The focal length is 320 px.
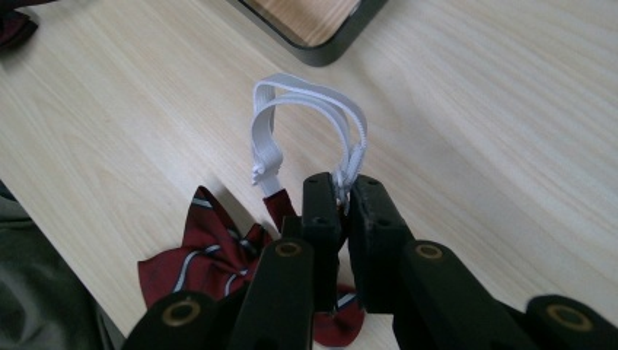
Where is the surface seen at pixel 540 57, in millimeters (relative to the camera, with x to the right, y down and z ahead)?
(132, -67, 180)

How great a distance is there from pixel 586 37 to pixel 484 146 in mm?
80

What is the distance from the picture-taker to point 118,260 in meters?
0.231

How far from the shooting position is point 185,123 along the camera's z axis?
225 mm

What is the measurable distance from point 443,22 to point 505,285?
15.9 cm

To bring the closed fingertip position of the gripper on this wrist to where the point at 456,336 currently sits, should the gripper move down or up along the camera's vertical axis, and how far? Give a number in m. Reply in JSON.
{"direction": "down", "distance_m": 0.017}

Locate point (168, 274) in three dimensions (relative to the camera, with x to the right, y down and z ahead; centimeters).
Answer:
(-9.4, 6.7, 21.1)

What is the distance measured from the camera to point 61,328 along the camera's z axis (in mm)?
295

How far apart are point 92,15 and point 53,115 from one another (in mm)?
85

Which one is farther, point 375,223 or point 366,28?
point 366,28

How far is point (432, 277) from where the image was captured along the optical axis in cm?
6.0

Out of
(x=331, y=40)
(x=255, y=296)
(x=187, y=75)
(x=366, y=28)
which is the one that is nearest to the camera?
(x=255, y=296)

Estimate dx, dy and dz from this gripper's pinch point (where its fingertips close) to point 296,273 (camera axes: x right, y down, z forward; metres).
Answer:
(-0.011, 0.013, -0.050)

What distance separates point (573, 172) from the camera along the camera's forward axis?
0.174m

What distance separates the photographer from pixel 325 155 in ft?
0.667

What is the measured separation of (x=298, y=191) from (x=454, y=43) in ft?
0.432

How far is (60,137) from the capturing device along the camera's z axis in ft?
0.810

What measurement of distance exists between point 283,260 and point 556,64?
0.656 feet

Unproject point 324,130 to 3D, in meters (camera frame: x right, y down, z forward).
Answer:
(0.010, -0.028, 0.204)

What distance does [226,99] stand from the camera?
219mm

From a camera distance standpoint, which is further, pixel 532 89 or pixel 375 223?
pixel 532 89

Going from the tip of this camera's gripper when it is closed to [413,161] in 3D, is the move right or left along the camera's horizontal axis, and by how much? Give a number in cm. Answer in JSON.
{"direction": "right", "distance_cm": 5.5}

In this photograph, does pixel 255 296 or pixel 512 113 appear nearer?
pixel 255 296

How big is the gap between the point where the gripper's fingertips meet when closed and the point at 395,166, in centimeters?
9.4

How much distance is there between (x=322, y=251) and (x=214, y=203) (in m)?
0.150

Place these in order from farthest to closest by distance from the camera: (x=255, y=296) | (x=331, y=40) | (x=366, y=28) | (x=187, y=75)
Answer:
(x=187, y=75), (x=366, y=28), (x=331, y=40), (x=255, y=296)

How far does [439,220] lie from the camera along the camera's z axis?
18.8 centimetres
